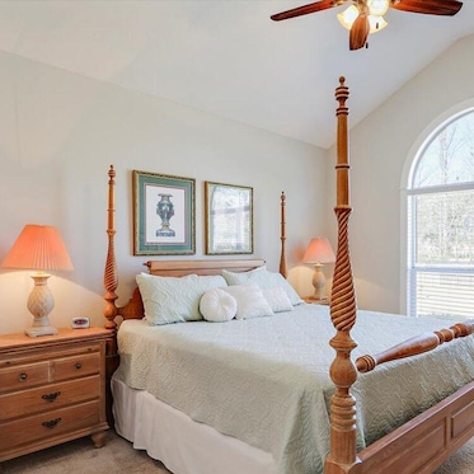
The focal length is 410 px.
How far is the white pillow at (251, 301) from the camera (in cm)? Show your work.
Opposite edges: (224, 289), (272, 314)
Physical size: about 43.0 cm
Apparent size = sqrt((272 - 224)^2 + (314 - 289)^2) = 54 px
Distance from the camera = focal length * physical size / apparent size = 410 * 43.0 / 54 = 326.5 cm
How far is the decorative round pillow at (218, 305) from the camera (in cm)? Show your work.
Opposite edges: (199, 305), (237, 305)
Physical size: about 28.1 cm
Apparent size = 237 - 199 = 38 px
Distance from the camera = focal length * physical size / apparent size = 410 * 28.1 / 38 = 303.2 cm
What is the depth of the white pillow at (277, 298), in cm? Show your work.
Opposite edges: (262, 289), (292, 309)
Physical size: about 30.7 cm
Apparent size = sqrt((292 - 262)^2 + (309 - 289)^2) = 36 px
Distance from the camera = focal length * physical size / apparent size = 410 * 30.7 / 36 = 349.6 cm
